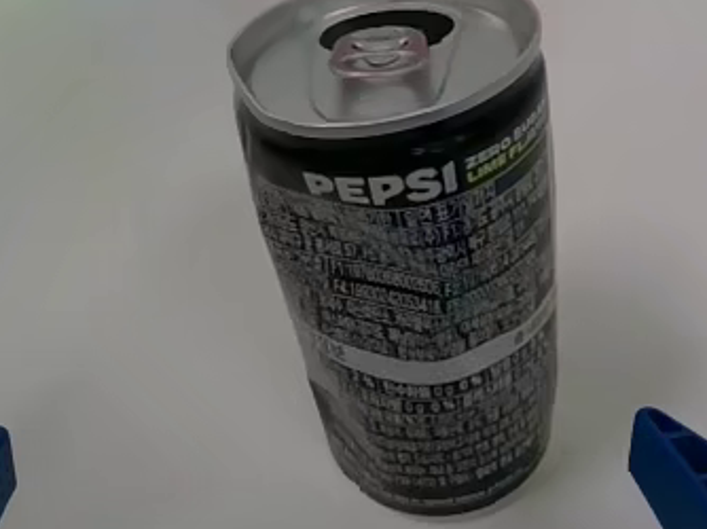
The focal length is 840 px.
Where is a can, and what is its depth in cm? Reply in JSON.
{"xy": [401, 180], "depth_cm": 12.3}
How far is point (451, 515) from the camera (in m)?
0.178
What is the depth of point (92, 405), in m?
0.222
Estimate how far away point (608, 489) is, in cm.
17.6
